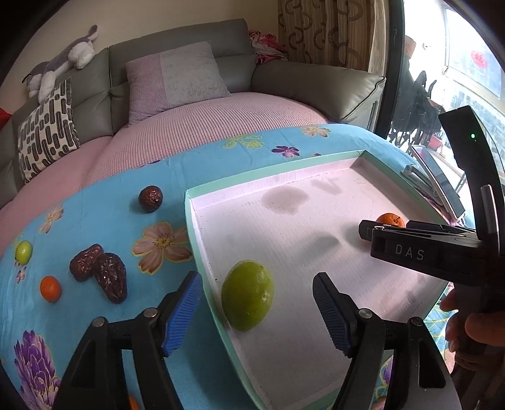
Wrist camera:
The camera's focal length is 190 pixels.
The span of the lime from edge to edge is 0.04 m.
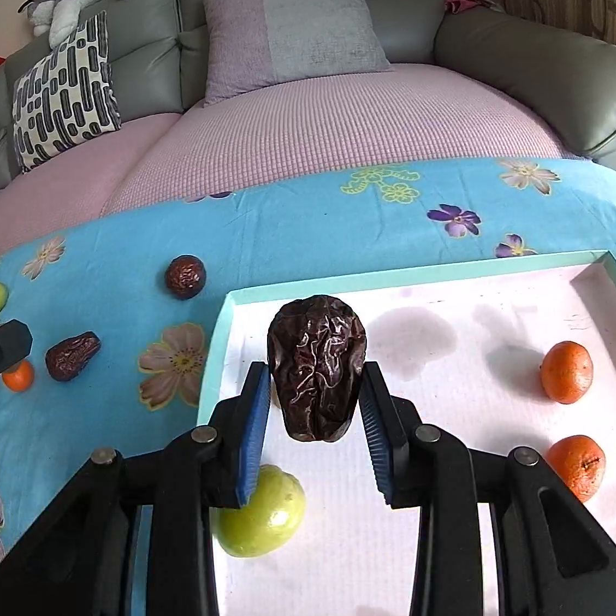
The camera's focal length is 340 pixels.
The span of the wrinkled dark red date from edge to edge is 0.03 m.
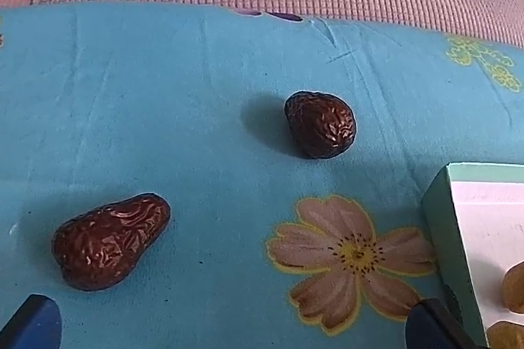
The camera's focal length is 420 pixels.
The span of the long date at pixel (110, 242) from edge to edge is 0.03 m.
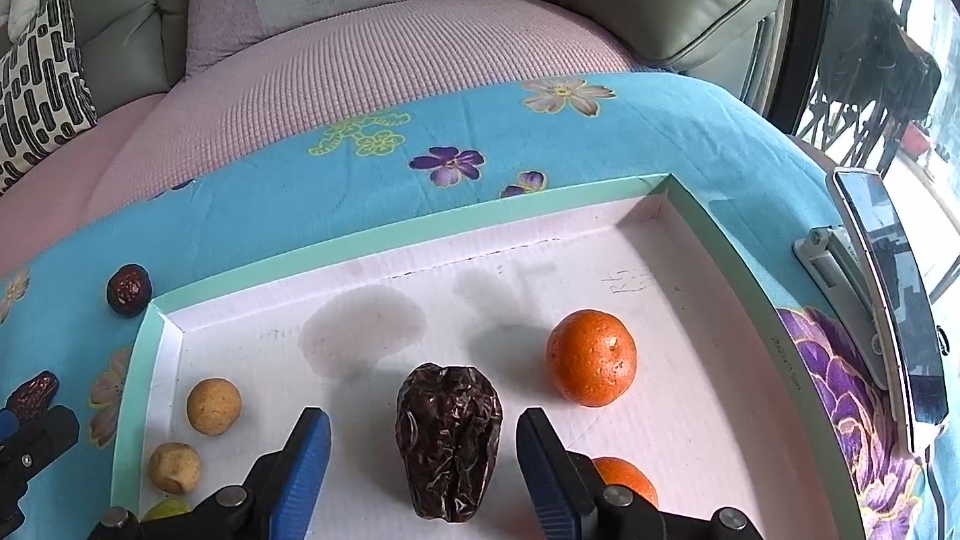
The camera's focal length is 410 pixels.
The span of the wrinkled date from edge to edge is 0.03 m.
